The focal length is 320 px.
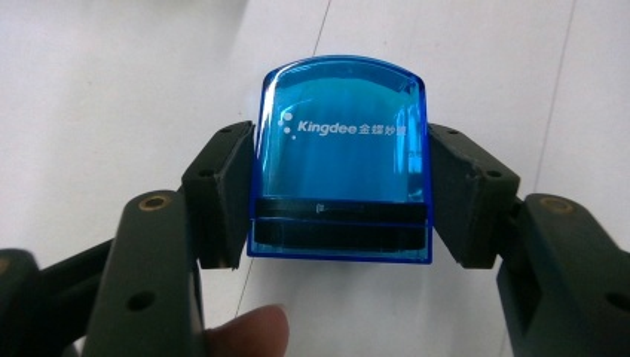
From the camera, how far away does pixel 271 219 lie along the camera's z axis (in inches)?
3.65

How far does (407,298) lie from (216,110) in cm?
10.2

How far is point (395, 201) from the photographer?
0.092 m

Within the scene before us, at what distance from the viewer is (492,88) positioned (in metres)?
0.124

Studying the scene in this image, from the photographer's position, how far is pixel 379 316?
0.116m

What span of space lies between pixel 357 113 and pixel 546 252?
0.192 feet

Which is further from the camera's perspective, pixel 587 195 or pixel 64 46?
pixel 64 46

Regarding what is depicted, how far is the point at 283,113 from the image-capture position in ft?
0.323

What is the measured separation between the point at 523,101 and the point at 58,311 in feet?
0.505

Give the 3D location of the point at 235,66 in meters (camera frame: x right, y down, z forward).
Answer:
(-0.032, -0.046, 0.131)

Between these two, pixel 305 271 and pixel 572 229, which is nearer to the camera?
pixel 572 229

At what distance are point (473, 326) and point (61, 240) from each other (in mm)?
159

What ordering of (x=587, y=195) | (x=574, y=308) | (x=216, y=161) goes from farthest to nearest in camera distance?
1. (x=587, y=195)
2. (x=216, y=161)
3. (x=574, y=308)

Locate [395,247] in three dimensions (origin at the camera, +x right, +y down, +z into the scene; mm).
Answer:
(23, 20, 92)

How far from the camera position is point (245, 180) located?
0.092 m

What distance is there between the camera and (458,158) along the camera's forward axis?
0.085 metres

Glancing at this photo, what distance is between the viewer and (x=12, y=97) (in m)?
0.136

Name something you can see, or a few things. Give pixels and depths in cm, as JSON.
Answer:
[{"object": "blue translucent stamp", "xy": [342, 156], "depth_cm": 9.5}]
